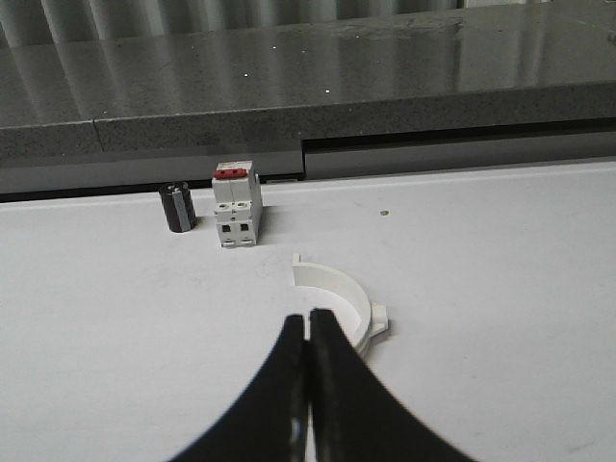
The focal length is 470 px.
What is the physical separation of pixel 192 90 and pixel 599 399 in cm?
53.5

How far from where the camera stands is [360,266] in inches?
16.55

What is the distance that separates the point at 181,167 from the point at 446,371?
392mm

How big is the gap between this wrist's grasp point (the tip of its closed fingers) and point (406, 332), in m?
0.24

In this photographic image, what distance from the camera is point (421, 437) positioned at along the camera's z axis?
6.5cm

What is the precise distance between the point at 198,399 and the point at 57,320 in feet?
0.53

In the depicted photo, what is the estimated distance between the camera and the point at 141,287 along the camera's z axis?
16.64 inches

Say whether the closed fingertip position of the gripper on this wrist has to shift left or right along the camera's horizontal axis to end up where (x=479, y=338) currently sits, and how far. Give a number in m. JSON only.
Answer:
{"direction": "right", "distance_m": 0.120}

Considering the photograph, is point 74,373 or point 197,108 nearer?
point 74,373

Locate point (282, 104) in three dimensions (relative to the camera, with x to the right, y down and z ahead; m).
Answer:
(-0.025, -0.129, 0.529)

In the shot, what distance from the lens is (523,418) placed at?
0.28 m

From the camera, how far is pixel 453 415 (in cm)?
28.4

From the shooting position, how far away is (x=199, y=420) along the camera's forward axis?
11.75 inches

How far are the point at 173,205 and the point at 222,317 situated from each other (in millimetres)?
158

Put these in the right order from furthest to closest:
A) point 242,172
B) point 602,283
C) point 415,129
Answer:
1. point 415,129
2. point 242,172
3. point 602,283

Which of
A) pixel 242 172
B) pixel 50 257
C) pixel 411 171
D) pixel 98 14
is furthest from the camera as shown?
pixel 98 14

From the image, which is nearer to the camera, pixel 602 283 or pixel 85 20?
pixel 602 283

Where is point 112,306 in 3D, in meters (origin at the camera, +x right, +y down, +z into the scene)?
(-0.163, 0.073, 0.404)

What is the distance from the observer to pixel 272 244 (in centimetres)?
46.4

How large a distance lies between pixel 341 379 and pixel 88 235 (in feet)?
1.61

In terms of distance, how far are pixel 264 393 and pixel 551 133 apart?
0.56 m

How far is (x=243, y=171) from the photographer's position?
444 millimetres

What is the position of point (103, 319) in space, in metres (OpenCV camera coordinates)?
(-0.165, 0.081, 0.391)

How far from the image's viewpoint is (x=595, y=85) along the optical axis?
1.617ft

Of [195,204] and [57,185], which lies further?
[57,185]

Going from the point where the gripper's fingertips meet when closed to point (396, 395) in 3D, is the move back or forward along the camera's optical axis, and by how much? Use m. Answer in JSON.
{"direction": "forward", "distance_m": 0.184}

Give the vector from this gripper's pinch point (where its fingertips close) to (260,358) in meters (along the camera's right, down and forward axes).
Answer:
(-0.035, 0.067, 0.221)
